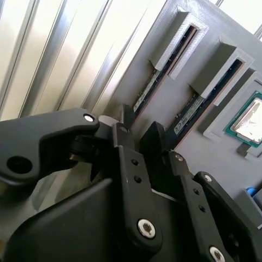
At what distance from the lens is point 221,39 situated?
144 mm

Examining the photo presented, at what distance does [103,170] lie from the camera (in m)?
0.103

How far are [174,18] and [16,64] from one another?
11.2 centimetres

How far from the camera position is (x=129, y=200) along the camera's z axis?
6.9 cm

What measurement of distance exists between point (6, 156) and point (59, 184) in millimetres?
150

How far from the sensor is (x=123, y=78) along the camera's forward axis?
15.6cm

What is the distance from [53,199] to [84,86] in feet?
0.398

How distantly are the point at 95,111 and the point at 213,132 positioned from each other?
94 millimetres

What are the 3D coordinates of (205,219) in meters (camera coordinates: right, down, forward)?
(0.027, 0.032, 0.078)

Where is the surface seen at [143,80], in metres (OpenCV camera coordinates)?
(0.009, -0.036, 0.157)

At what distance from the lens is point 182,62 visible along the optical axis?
13.0 centimetres

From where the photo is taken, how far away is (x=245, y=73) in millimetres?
152

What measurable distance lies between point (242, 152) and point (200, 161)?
0.120 ft

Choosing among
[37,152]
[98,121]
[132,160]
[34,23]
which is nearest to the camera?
[37,152]

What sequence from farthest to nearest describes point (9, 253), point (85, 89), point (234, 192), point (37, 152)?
point (234, 192) > point (85, 89) > point (37, 152) > point (9, 253)

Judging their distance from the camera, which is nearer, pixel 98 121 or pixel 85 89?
pixel 98 121

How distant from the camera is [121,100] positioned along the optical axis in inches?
6.41

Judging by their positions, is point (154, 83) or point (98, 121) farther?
point (154, 83)

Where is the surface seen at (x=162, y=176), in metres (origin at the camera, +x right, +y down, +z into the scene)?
(0.017, 0.025, 0.118)

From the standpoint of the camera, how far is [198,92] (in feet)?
0.520

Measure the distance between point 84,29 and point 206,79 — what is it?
0.286ft

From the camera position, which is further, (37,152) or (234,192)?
(234,192)

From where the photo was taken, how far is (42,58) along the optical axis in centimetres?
14.8
